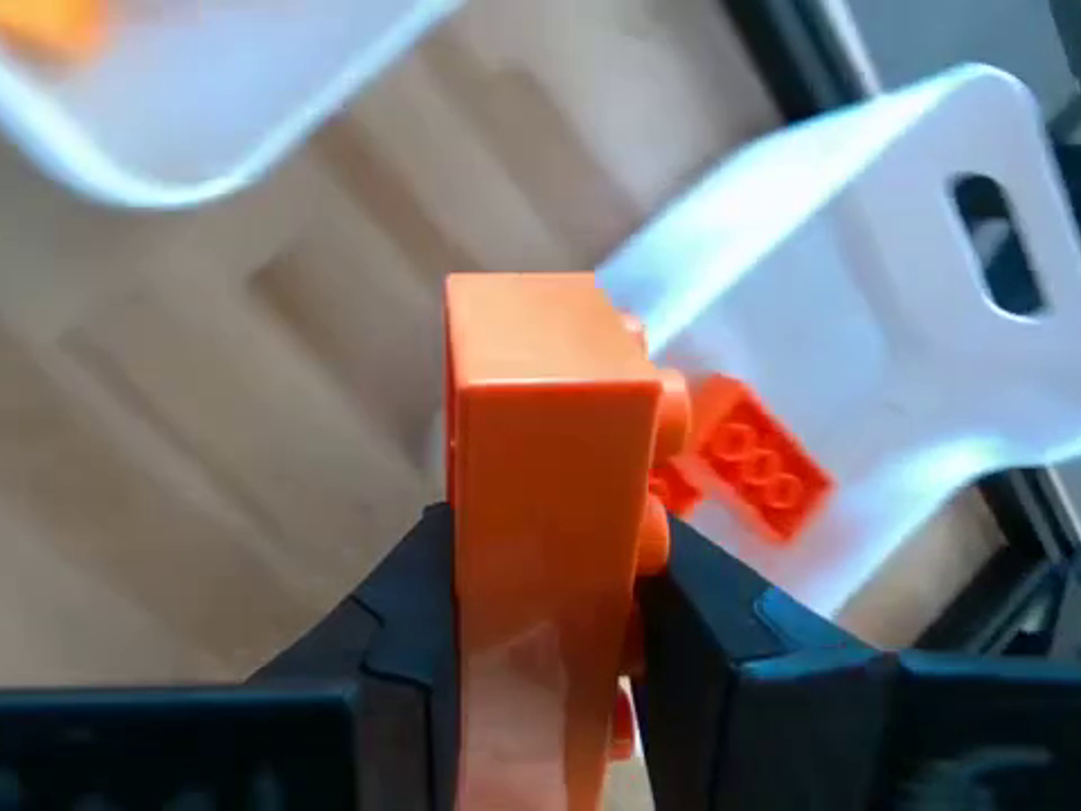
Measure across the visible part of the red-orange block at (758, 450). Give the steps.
Physical span ≈ 3.4 cm
Edge pixels: (719, 491), (783, 425)
Span in the image = sqrt((783 - 719)^2 + (491 - 425)^2) = 92 px
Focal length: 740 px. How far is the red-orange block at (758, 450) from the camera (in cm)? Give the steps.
Distance = focal length * physical span / span in the image = 740 * 3.4 / 92 = 27.3 cm
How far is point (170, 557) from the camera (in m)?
0.228
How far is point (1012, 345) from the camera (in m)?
0.251
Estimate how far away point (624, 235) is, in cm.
25.7
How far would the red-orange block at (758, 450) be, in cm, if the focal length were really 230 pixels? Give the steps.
Distance = focal length * physical span / span in the image = 230 * 3.4 / 92 = 8.5 cm
